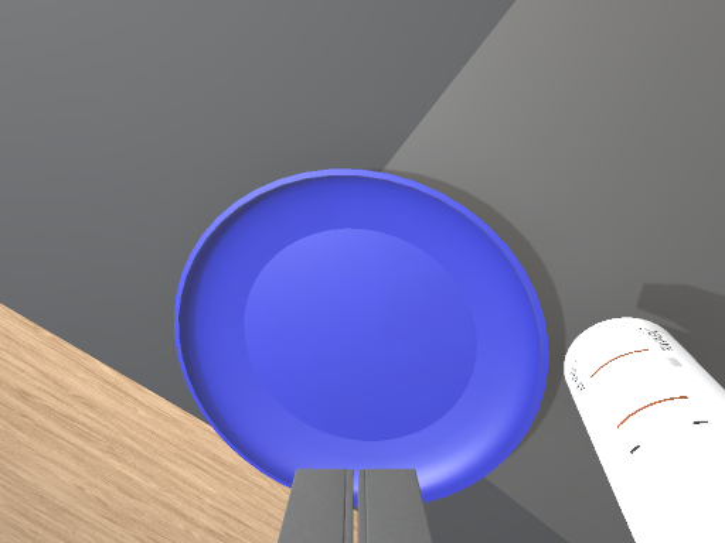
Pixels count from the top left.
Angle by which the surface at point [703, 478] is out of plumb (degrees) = 32
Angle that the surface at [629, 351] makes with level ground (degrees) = 90
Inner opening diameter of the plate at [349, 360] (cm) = 23.7
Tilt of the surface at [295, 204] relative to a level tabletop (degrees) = 23
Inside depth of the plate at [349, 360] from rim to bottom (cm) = 2.3
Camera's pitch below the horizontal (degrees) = 68
